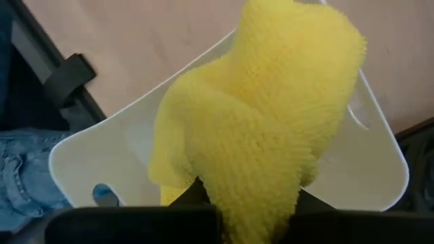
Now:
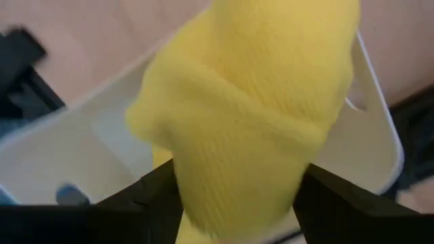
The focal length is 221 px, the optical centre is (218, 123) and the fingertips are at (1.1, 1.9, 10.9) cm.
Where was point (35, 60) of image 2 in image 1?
[87, 80]
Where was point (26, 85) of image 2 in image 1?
[78, 100]
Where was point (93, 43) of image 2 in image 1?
[133, 65]
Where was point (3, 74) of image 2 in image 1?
[60, 91]
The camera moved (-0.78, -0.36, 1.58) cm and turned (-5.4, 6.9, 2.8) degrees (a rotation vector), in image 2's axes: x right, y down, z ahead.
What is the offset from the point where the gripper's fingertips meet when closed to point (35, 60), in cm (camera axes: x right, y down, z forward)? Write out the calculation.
Match in image 1: (87, 80)
Lens distortion: small
Corrected for the turn = (87, 80) rotated by (5.4, -6.9, -2.8) degrees = (42, 61)
Disparity in x = 42 - 35 = 7 px, too small to triangulate
Depth: about 15.9 cm
Right of the camera = (x - centre x) * depth / focal length = (35 - 218) * 15.9 / 221 = -13.2 cm
Down from the camera = (y - centre y) * depth / focal length = (60 - 123) * 15.9 / 221 = -4.5 cm
From the fingertips = (right, down, depth) - fingertips = (-13.2, -4.5, 15.9) - (1.1, 1.9, 10.9) = (-14.3, -6.4, 5.0) cm
Between the fingers? no
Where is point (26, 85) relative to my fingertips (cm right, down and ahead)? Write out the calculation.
Match in image 1: (78, 100)
Lens distortion: small
Corrected for the turn = (78, 100) rotated by (5.4, -6.9, -2.8) degrees = (33, 84)
Disparity in x = 33 - 26 = 7 px, too small to triangulate
Depth: about 16.4 cm
Right of the camera: about -14.4 cm
Down from the camera: about -2.9 cm
From the fingertips = (right, down, depth) - fingertips = (-14.4, -2.9, 16.4) - (1.1, 1.9, 10.9) = (-15.5, -4.8, 5.5) cm
Between the fingers? no
